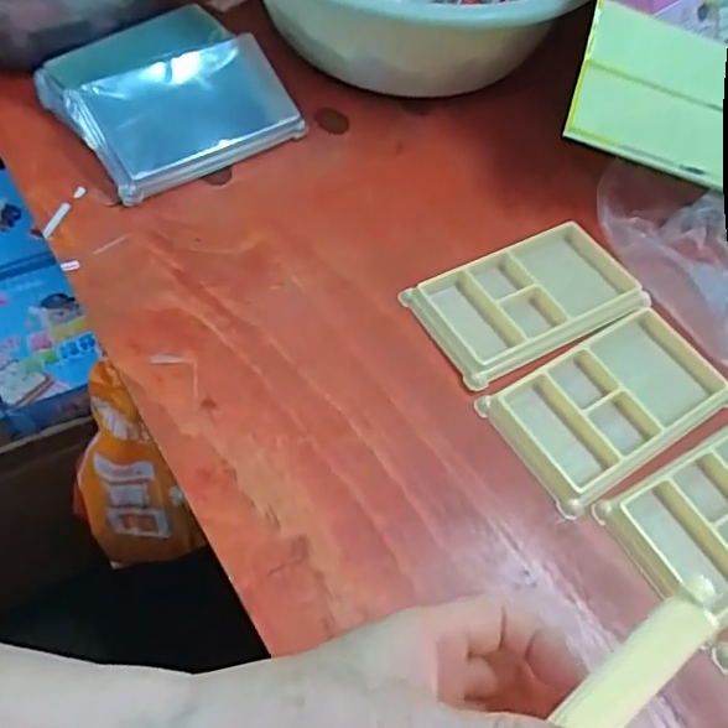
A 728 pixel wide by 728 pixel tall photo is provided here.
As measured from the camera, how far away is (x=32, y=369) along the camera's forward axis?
683 millimetres

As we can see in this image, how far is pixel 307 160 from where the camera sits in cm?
48.9

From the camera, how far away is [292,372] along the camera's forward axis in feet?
1.29

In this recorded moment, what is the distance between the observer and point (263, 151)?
0.48 metres

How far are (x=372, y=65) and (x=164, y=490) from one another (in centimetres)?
36.1

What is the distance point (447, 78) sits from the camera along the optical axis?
1.645ft

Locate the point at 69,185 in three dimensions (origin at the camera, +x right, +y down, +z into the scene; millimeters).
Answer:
(-193, -117, 455)

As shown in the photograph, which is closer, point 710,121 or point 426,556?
point 426,556

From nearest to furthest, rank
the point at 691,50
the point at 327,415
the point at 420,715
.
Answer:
the point at 420,715 → the point at 327,415 → the point at 691,50

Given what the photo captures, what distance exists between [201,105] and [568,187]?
250 millimetres

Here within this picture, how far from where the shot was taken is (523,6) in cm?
44.4

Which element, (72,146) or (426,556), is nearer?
(426,556)

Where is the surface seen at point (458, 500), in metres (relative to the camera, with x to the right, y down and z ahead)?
(0.050, 0.072, 0.363)

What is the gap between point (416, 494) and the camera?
0.36 metres

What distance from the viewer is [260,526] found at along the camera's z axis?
1.129ft

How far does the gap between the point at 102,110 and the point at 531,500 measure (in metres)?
0.35

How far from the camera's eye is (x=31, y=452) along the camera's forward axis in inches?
26.80

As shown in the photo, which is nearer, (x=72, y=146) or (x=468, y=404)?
(x=468, y=404)

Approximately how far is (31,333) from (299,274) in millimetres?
398

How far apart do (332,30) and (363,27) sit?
0.03 m

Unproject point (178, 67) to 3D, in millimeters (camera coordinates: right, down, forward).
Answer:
(-124, -199, 466)

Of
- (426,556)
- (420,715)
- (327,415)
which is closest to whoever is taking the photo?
(420,715)

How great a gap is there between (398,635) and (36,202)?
0.37 meters
